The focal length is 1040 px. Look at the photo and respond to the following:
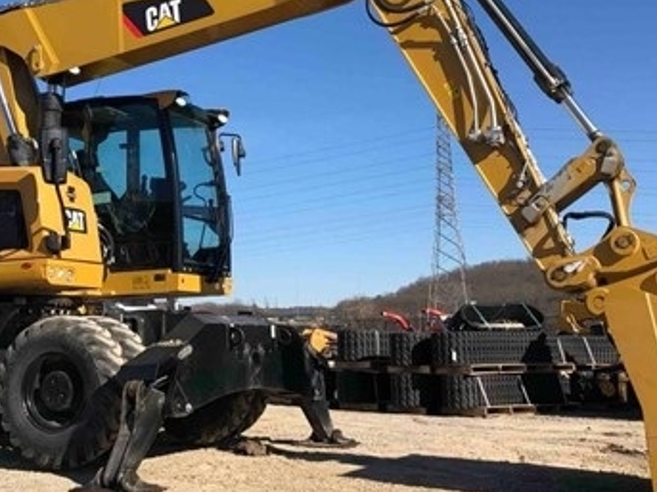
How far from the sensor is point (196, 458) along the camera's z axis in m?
9.78

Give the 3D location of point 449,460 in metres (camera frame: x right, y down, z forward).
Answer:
(1.11, 1.99, 10.03)

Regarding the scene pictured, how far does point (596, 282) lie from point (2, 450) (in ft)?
20.0

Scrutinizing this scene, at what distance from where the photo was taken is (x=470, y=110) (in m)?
8.59

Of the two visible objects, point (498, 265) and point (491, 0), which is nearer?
point (491, 0)

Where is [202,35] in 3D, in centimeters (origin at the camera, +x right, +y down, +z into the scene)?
(-121, -202, 983)

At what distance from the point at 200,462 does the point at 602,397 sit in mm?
9538

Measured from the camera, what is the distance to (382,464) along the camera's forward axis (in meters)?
9.64

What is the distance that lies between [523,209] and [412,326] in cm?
1723

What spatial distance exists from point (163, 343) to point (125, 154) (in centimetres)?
239

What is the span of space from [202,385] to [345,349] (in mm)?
8191

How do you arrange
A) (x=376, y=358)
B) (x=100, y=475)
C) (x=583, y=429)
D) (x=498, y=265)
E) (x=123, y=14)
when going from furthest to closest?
(x=498, y=265)
(x=376, y=358)
(x=583, y=429)
(x=123, y=14)
(x=100, y=475)

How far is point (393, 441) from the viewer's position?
38.4 feet

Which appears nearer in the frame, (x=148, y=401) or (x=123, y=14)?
(x=148, y=401)

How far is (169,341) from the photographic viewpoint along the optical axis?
8674mm

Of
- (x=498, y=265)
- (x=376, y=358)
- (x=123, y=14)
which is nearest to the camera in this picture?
(x=123, y=14)

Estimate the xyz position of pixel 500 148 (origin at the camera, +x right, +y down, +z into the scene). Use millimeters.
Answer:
(1367, -784, 8453)

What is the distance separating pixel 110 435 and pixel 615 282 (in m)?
4.12

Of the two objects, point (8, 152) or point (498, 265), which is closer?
point (8, 152)

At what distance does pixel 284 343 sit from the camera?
10126mm

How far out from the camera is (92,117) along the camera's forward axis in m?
10.3

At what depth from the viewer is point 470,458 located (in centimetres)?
1026

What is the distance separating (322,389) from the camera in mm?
10924
